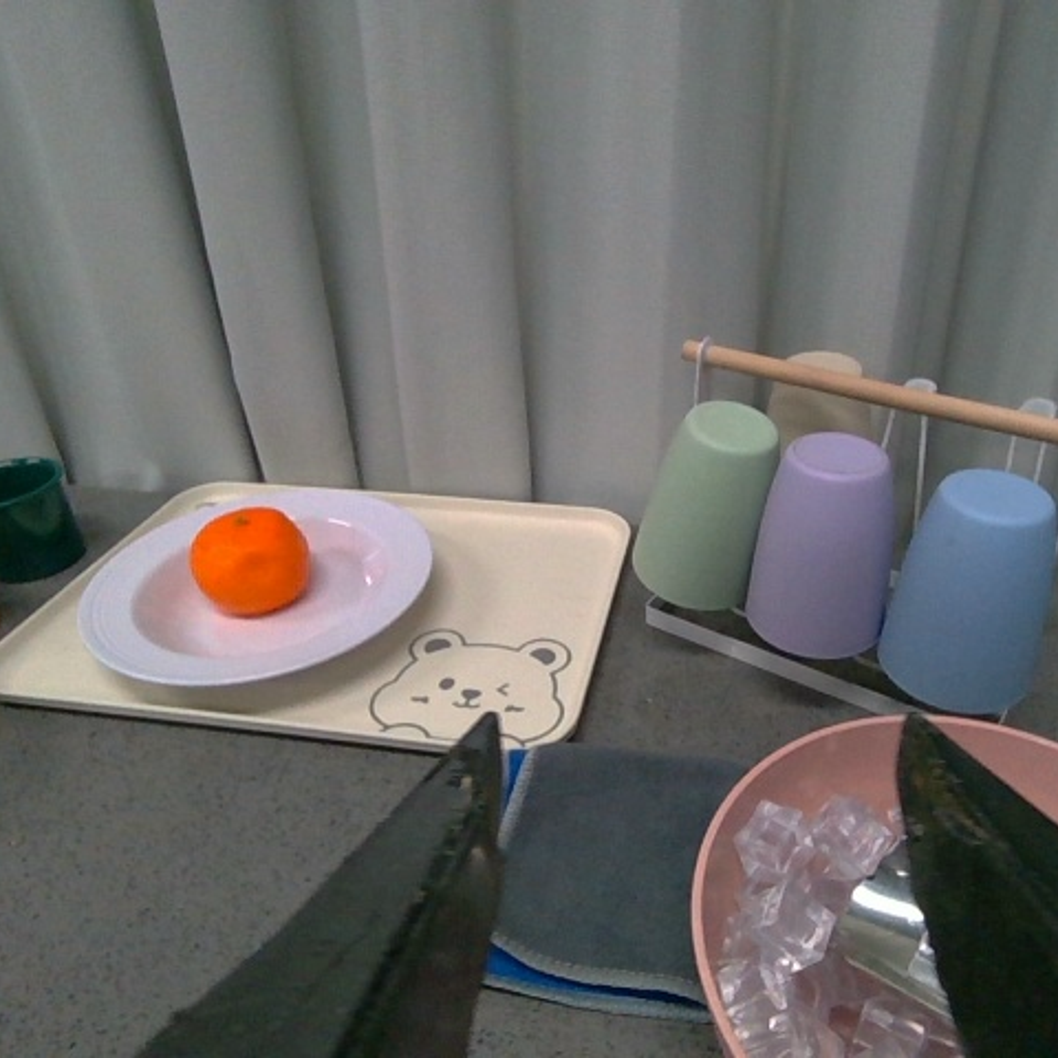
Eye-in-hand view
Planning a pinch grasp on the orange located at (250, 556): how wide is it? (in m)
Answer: Maybe 0.075 m.
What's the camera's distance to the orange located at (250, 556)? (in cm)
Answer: I'd say 57.3 cm.
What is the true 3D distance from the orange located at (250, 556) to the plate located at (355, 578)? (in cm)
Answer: ~8.7 cm
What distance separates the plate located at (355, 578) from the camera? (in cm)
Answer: Roughly 64.2 cm.
